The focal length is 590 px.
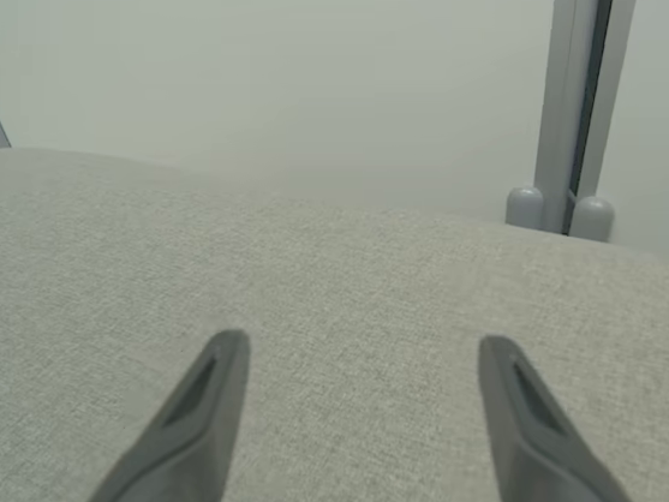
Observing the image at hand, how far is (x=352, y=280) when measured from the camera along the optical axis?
0.293 metres

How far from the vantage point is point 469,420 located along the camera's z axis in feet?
0.670

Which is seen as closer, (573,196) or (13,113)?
(573,196)

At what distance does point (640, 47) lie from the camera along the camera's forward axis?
492 millimetres

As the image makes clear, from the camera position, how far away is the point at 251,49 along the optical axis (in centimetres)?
71.2

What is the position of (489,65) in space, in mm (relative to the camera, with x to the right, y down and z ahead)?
(149, -178, 572)

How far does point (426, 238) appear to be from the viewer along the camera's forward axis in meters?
0.334

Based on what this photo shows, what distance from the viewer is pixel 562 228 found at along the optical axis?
63.0 centimetres

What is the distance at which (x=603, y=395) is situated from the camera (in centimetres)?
20.9

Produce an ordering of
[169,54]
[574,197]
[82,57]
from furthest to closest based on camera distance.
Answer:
[82,57]
[169,54]
[574,197]

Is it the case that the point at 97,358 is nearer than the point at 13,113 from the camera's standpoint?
Yes

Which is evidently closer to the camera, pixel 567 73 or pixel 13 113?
pixel 567 73

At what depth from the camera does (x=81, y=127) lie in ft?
3.192

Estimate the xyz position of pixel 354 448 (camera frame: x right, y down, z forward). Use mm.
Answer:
(7, 69, 199)

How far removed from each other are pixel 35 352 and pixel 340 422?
0.149m

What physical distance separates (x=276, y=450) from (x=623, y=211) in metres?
0.490

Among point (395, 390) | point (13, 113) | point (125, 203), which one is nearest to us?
point (395, 390)

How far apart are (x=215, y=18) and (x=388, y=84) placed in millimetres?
229

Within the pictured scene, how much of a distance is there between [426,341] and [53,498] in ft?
0.501

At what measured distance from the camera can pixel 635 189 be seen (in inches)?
21.72

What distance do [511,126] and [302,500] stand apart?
1.610ft

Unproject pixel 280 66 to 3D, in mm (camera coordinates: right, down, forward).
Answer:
(-62, -212, 703)

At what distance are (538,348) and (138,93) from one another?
30.01 inches
